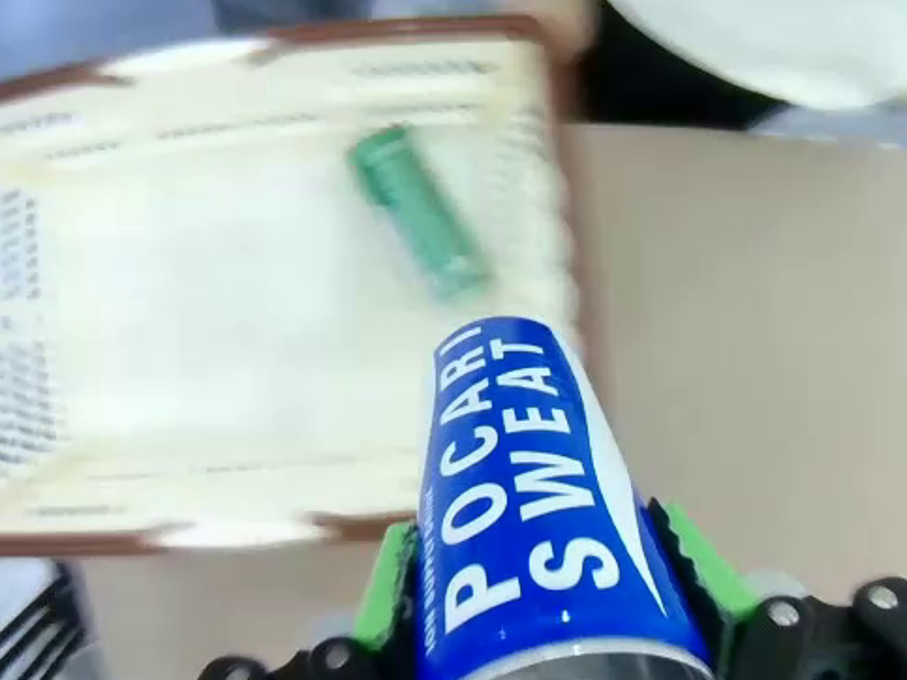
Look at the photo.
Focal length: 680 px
- the blurred green cylinder estimated length: 5.1 inches
- width across the blurred green cylinder: 1.6 inches
